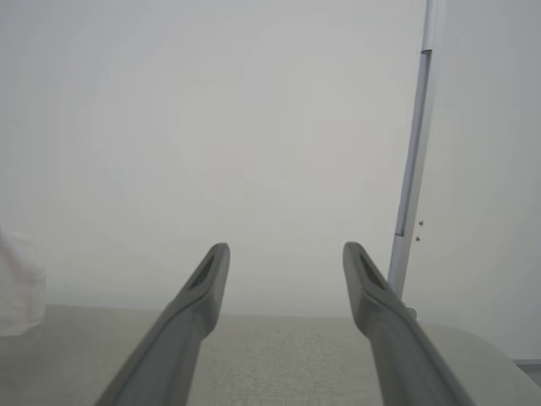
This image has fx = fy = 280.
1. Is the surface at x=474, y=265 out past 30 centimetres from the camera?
yes
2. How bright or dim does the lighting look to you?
Dim, soft and even
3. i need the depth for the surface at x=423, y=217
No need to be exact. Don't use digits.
sixty-two centimetres
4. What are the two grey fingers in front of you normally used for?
Gripping and picking up objects
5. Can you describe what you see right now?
Two grey gripper fingers reach over a mostly bare greyish surface, with a plain pale wall and a thin upright pole behind it and something whitish at the left edge.
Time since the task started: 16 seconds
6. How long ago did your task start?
Your task started 16 seconds ago.
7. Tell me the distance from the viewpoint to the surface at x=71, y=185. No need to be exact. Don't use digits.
fifty-four centimetres
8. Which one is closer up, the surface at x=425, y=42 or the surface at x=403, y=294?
the surface at x=425, y=42
